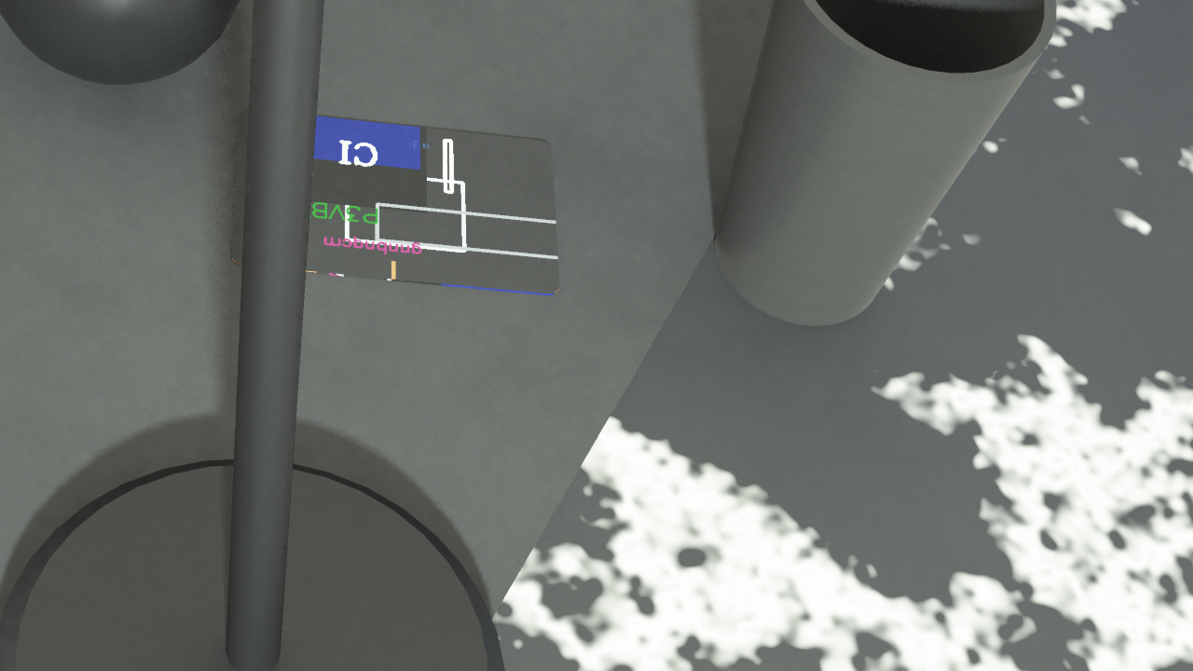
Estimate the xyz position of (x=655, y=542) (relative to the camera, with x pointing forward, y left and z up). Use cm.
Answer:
(58.8, -1.5, -5.1)

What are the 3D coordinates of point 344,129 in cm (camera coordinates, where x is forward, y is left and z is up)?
(64.6, 6.8, 5.6)

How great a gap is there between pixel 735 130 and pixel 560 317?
0.299ft

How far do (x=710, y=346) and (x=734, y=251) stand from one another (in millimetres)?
26

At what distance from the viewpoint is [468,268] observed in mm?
626

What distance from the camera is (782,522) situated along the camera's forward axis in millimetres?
600

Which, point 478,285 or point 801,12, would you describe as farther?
point 478,285

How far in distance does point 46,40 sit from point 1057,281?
0.28m

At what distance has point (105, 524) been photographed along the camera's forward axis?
53.6cm

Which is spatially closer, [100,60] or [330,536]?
[330,536]

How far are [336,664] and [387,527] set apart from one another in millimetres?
38

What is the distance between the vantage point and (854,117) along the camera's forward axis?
0.57m

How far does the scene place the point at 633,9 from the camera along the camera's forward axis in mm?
700

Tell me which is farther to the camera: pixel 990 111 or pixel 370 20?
pixel 370 20

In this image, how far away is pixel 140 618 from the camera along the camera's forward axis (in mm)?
524

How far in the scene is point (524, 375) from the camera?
0.61 metres

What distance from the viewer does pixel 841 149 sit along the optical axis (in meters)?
0.58
